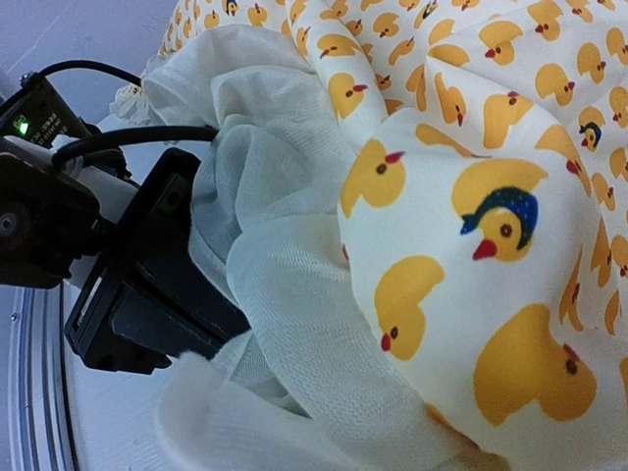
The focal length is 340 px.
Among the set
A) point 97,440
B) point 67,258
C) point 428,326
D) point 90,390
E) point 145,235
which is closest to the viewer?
point 428,326

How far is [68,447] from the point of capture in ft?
0.597

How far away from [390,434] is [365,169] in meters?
0.049

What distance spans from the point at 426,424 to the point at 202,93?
127 mm

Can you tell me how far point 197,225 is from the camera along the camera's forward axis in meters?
0.105

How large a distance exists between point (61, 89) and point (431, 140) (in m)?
0.752

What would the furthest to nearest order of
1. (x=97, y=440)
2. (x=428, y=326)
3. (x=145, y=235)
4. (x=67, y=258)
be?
(x=97, y=440), (x=145, y=235), (x=67, y=258), (x=428, y=326)

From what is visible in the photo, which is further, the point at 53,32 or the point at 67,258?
the point at 53,32

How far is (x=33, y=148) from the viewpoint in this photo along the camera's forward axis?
0.213 feet

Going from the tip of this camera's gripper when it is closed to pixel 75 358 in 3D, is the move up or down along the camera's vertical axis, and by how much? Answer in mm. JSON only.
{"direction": "down", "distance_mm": 58}

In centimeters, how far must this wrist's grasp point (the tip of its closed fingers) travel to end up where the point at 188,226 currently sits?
7.0

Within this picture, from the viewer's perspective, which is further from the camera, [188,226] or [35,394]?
[35,394]

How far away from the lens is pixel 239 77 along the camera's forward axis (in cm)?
11.5

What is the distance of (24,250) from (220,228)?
60 mm

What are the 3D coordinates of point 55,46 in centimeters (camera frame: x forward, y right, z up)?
(45.6, -49.0, 37.0)

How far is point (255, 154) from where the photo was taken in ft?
0.346

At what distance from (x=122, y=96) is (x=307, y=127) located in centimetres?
53.0

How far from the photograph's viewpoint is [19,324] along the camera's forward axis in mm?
273

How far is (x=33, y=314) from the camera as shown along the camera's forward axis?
276 mm

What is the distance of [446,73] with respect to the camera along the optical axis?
0.086 m

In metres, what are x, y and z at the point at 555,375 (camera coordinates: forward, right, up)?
(0.039, 0.038, -0.021)

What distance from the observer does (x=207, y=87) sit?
11.9cm

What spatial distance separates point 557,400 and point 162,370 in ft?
0.767

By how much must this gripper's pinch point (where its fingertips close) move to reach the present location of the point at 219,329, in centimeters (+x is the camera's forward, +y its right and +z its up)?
(0.7, -2.8, 2.2)

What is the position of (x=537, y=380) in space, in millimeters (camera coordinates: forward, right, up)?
(40, 35, -22)

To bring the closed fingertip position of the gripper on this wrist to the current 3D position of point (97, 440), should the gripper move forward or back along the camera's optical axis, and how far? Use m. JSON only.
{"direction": "forward", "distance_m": 0.094}

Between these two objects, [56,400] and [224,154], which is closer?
[224,154]
